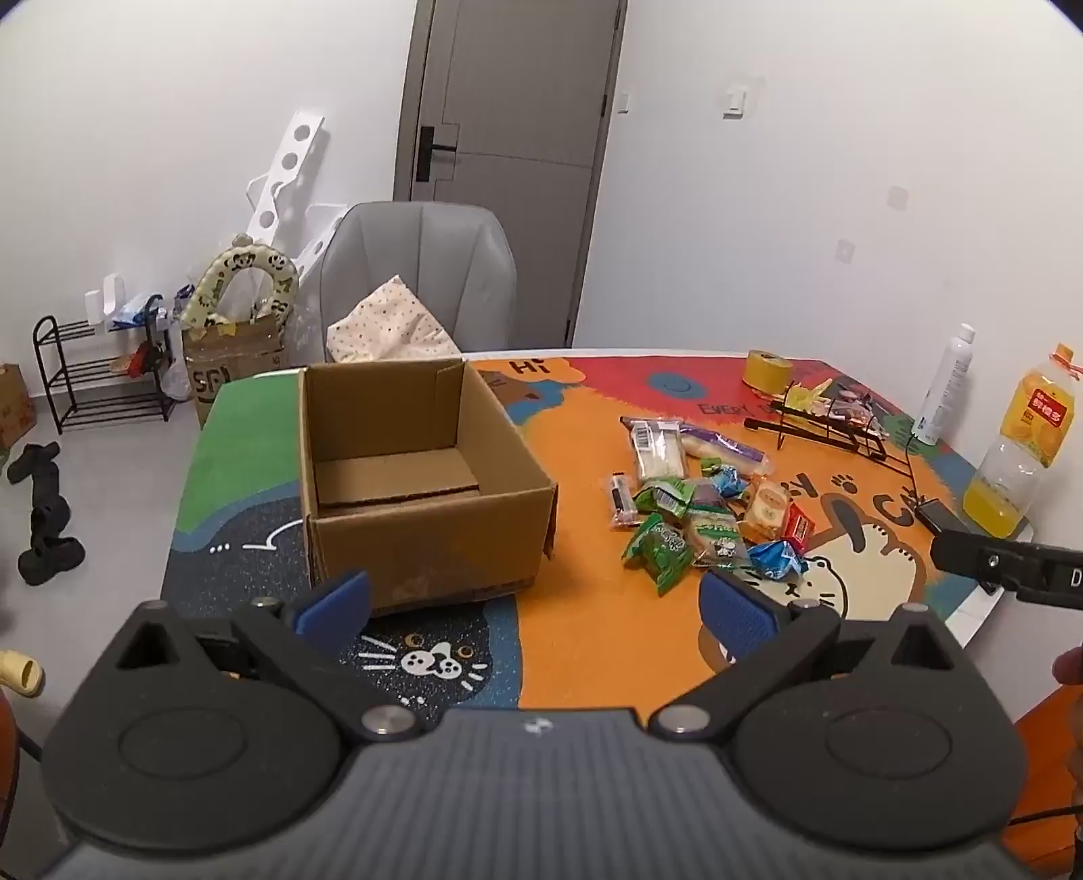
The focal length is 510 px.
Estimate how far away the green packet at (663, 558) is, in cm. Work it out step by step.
Real span ≈ 5.1 cm
Edges: (635, 532), (681, 575)
Span in pixels = √((681 − 635)² + (575 − 532)²) = 63 px
Distance = focal length × real span ÷ span in pixels = 510 × 5.1 ÷ 63 = 41.3 cm
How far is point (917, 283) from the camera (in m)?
0.788
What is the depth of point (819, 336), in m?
1.077
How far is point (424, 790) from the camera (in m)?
0.045
